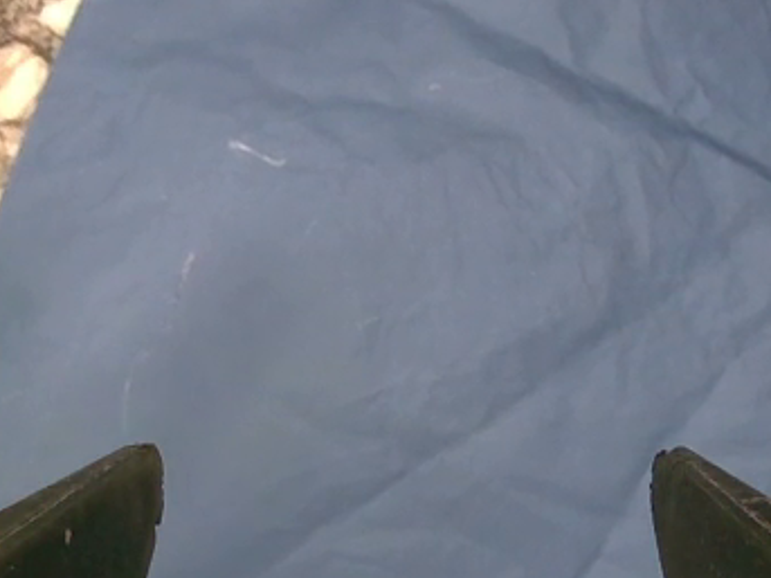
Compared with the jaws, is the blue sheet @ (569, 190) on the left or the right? Right
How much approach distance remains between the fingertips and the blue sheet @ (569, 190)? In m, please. ~0.212 m
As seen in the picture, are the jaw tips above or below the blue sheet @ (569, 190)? Below
